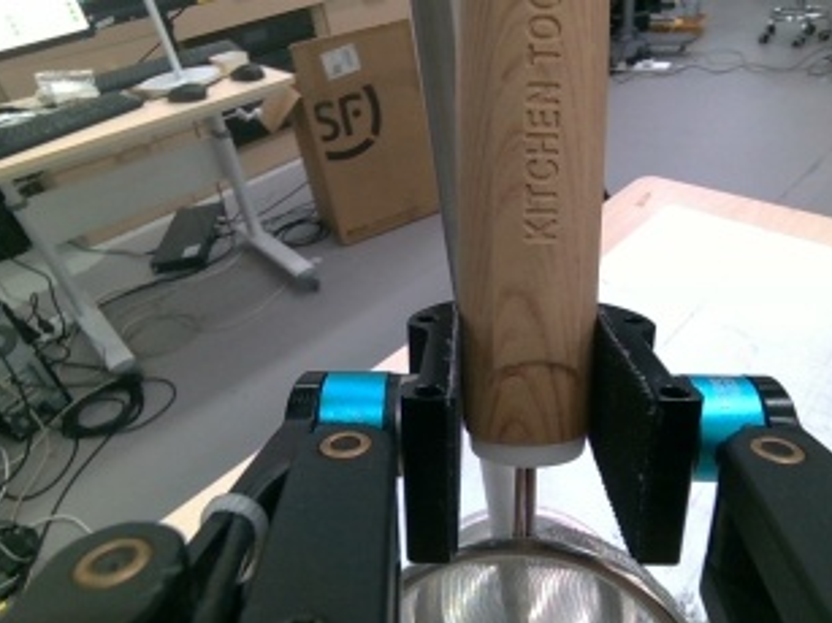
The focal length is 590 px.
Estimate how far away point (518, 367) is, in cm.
9.2
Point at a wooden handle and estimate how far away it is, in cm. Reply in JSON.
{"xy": [535, 41], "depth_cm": 8.3}
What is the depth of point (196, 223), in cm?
214.3
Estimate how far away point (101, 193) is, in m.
1.65
